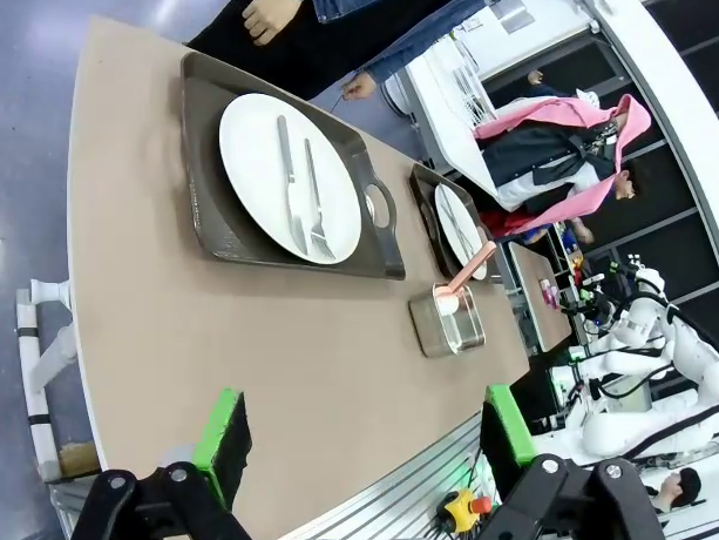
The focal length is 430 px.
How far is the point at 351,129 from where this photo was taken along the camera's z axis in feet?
2.396

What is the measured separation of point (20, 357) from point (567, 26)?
590.6cm

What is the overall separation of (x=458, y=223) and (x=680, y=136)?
4413 mm

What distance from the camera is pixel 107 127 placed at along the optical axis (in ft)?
1.171

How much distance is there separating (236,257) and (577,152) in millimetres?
1926

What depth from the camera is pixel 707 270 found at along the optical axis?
11.756 feet

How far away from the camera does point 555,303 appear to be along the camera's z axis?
101.74 inches

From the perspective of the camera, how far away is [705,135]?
3430 mm

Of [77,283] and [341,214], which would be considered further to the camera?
[341,214]

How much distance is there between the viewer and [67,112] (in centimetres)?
115.3

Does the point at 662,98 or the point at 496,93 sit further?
the point at 496,93

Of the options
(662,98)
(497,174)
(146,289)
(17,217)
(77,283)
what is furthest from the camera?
(662,98)

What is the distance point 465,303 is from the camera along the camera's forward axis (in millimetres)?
815

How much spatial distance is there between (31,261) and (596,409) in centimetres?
311.8

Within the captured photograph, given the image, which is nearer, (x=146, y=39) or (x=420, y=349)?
(x=146, y=39)

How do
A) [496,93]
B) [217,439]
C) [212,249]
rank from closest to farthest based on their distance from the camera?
[217,439] → [212,249] → [496,93]

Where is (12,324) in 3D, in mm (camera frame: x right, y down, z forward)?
(-902, 135, 837)

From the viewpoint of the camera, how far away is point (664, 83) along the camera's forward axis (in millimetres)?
3672

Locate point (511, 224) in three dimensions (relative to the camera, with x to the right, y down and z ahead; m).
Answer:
(0.842, -0.252, 2.245)

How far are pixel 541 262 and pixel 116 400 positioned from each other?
2.746 m

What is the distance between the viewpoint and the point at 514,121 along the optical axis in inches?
79.83

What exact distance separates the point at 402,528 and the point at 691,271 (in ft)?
15.431

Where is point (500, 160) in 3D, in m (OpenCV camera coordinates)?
(0.716, -0.561, 2.045)
